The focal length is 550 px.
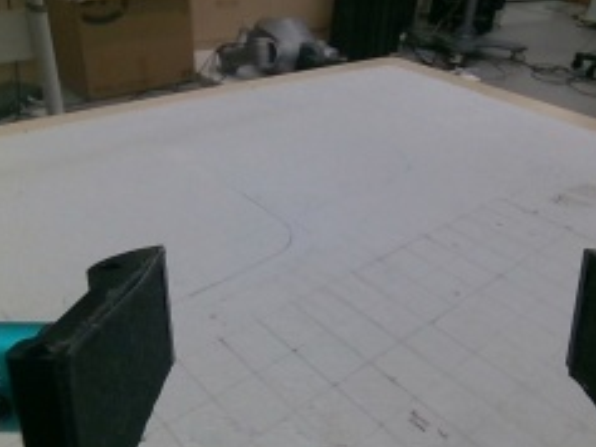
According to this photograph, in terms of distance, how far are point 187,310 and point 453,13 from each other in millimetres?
3643

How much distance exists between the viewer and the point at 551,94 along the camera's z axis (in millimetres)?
2815

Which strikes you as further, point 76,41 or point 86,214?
point 76,41

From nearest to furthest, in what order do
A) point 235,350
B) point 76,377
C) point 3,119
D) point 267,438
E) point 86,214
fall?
point 76,377 → point 267,438 → point 235,350 → point 86,214 → point 3,119

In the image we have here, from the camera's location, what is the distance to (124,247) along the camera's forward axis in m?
0.280

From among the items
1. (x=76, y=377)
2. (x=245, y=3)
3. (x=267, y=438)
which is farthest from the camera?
(x=245, y=3)

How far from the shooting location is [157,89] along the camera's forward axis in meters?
2.474

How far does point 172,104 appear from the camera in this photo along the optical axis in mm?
468

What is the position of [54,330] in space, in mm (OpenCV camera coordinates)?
(-30, 13, 68)

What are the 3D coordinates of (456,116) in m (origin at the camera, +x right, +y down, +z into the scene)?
(0.141, -0.095, 0.486)

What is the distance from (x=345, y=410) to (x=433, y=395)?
36mm

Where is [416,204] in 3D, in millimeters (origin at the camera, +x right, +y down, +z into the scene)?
(74, -11, 338)

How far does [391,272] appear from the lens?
0.274 m

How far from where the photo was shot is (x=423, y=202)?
1.118ft

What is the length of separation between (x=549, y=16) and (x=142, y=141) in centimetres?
527.6

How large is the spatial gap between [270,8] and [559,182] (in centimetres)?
293.6

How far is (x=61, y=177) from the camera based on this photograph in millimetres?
343

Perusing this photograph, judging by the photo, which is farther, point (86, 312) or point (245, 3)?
point (245, 3)

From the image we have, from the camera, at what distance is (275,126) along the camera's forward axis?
0.437 meters

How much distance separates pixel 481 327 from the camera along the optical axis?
0.241m

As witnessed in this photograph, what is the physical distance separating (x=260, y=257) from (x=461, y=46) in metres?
3.312

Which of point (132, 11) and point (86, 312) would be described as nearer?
point (86, 312)

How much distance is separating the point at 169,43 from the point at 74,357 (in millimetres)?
2564
